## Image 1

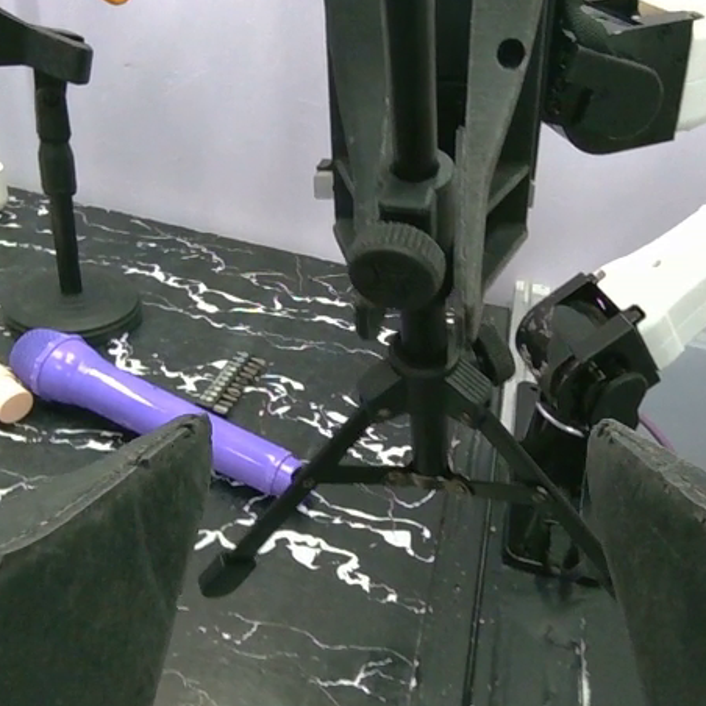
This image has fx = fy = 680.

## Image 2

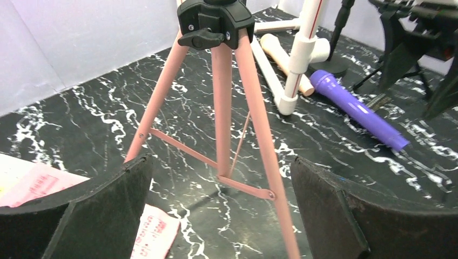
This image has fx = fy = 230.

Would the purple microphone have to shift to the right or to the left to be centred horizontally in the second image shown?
left
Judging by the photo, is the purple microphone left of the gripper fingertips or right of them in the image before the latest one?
left
